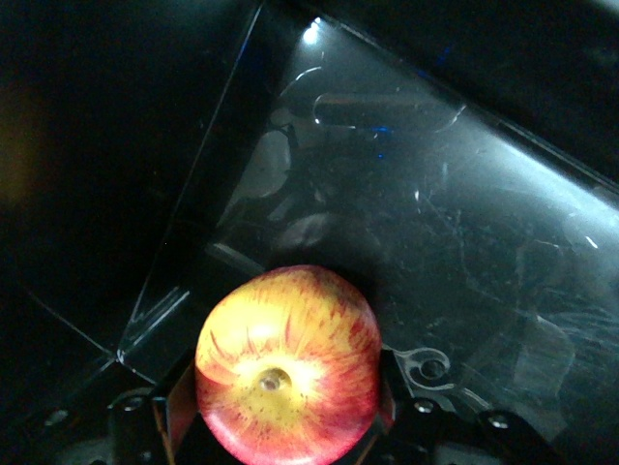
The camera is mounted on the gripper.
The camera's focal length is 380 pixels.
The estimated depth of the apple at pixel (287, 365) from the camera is 12.1 centimeters.
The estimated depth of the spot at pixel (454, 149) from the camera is 14.9 centimeters.
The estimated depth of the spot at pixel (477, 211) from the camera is 15.5 centimeters.
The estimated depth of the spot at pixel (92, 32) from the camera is 9.1 centimeters.
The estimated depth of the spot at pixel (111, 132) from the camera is 11.6 centimeters.
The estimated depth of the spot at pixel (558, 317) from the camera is 16.1 centimeters.
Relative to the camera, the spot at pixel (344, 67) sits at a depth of 14.9 centimeters.
